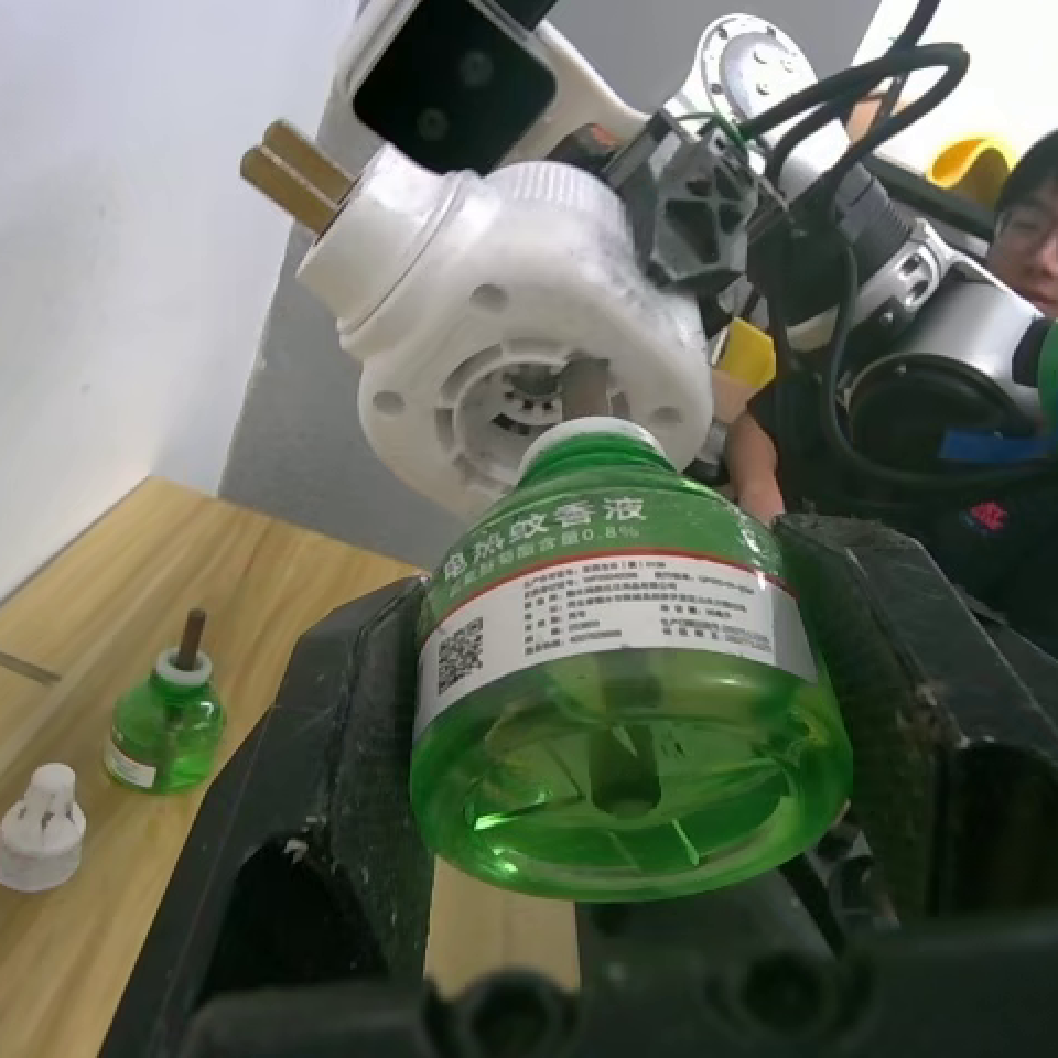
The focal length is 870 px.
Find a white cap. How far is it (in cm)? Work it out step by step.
Location: (40, 827)
Edge pixels: (27, 891), (59, 763)
Span in pixels = sqrt((59 - 27)^2 + (891 - 763)^2) = 132 px
Actual span ≈ 4.1 cm
Depth = focal length * actual span / span in pixels = 870 * 4.1 / 132 = 27.0 cm
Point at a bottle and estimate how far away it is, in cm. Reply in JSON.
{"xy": [622, 673], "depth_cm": 7.1}
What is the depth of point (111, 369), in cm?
43.8
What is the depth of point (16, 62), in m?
0.264
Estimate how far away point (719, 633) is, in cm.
7.4
